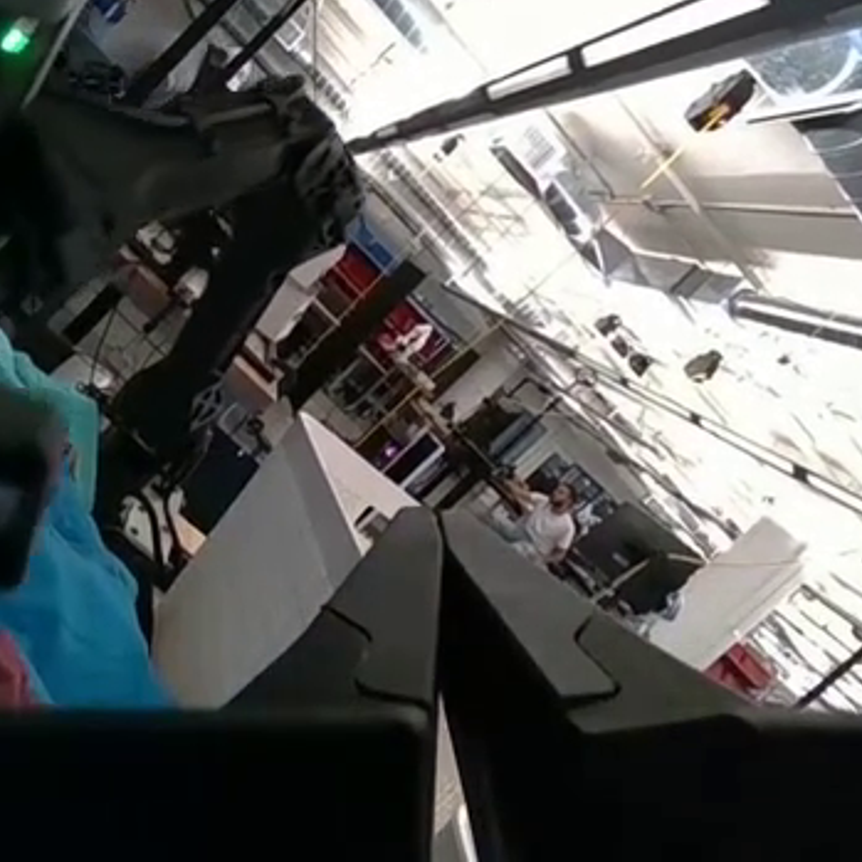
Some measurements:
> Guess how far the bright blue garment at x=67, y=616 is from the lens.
16.5 inches from the camera.
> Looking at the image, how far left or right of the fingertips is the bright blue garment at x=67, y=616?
6.2 inches to the left, approximately.
